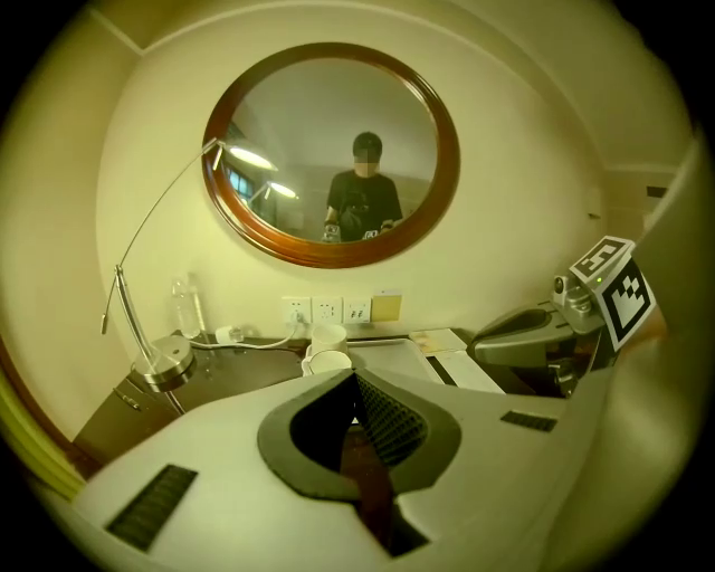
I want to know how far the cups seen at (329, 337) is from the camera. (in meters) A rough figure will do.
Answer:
0.37 meters
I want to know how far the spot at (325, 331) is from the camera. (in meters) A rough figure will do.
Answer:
0.39 meters
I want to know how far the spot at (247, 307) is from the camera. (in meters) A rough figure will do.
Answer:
0.49 meters
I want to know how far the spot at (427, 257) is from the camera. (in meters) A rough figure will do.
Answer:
0.53 meters
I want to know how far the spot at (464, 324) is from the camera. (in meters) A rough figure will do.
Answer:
0.64 meters
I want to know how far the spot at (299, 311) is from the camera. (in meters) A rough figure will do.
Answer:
0.51 meters
